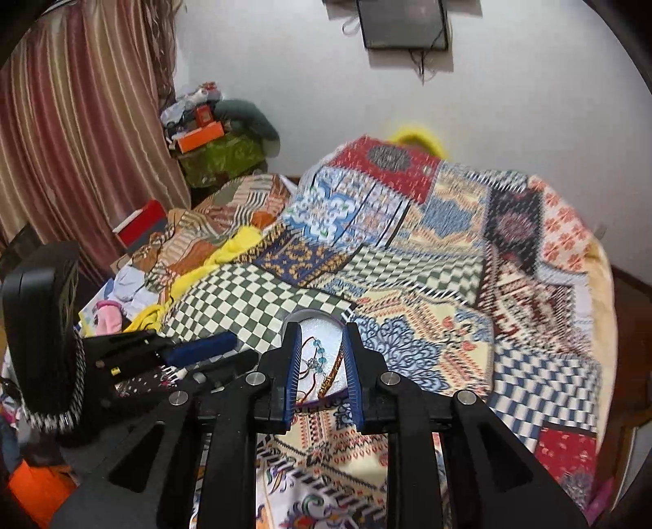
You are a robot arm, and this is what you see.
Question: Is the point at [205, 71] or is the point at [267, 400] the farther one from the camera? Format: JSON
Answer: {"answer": "point at [205, 71]"}

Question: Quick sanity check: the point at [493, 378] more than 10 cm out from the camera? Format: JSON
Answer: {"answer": true}

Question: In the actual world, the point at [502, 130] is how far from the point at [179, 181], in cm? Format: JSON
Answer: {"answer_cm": 200.2}

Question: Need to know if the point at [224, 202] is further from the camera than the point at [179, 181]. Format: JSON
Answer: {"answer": false}

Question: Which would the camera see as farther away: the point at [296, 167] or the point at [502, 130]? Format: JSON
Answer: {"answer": "point at [296, 167]"}

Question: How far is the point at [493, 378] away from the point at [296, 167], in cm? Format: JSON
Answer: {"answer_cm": 168.8}

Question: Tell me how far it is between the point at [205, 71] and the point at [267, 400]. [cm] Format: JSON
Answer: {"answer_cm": 215.8}

